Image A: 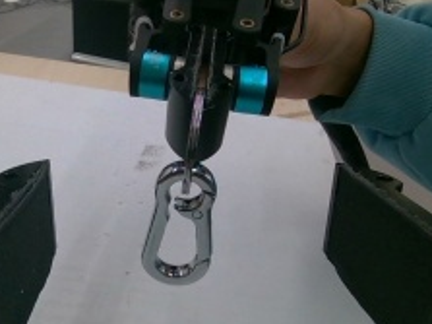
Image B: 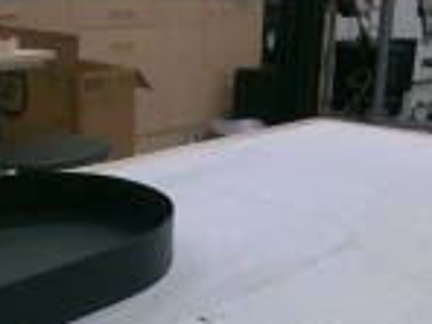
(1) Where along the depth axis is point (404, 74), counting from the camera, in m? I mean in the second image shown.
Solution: Estimated at 3.980 m.
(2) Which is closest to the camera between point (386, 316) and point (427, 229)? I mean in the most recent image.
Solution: Point (386, 316).
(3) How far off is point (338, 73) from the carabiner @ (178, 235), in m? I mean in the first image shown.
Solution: Roughly 0.188 m.
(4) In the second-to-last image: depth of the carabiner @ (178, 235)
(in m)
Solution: The camera is 0.368 m from the carabiner @ (178, 235).
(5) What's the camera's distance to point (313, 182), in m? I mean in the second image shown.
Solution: Looks like 0.535 m.
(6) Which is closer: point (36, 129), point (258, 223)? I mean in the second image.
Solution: Should be point (258, 223).
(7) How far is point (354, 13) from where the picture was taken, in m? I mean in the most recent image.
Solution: It's roughly 3.453 m from the lens.
